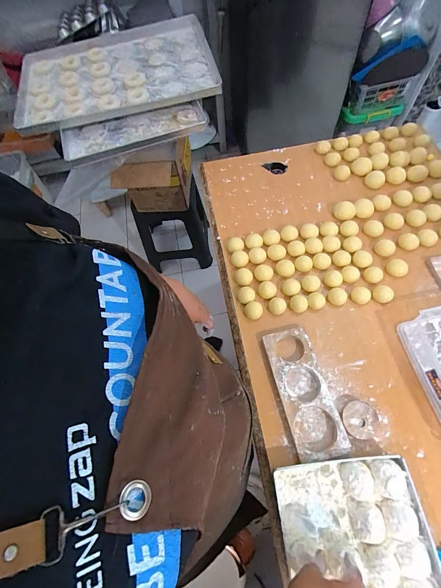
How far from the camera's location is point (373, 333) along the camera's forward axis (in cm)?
61.1

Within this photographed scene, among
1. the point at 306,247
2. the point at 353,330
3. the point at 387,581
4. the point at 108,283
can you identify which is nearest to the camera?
the point at 108,283

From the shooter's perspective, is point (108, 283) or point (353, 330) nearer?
point (108, 283)

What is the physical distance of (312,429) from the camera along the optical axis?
1.758 feet

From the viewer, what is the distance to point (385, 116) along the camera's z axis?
5.362ft

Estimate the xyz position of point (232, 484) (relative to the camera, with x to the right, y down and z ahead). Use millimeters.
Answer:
(16, 252, 367)

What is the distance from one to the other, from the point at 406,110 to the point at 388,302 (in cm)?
159.8

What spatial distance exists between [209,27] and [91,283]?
1.751 m

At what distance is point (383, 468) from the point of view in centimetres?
46.7

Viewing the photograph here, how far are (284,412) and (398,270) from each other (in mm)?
427

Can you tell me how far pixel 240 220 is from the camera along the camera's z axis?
30.27 inches

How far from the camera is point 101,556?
0.154 metres

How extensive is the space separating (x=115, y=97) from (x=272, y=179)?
20.30 inches

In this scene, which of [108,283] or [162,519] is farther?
[108,283]

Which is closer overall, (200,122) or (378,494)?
(378,494)

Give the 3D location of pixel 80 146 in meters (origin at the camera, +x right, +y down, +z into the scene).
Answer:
(-0.393, -0.413, 0.777)

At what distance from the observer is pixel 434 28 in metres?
1.318

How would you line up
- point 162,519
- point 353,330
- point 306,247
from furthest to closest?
1. point 306,247
2. point 353,330
3. point 162,519

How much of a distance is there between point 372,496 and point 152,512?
0.468m

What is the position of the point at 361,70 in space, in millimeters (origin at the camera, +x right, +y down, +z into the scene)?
(739, -1172, 1452)

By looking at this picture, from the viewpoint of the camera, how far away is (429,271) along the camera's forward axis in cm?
66.8

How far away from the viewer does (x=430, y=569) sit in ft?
1.373

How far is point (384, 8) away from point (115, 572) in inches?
79.09
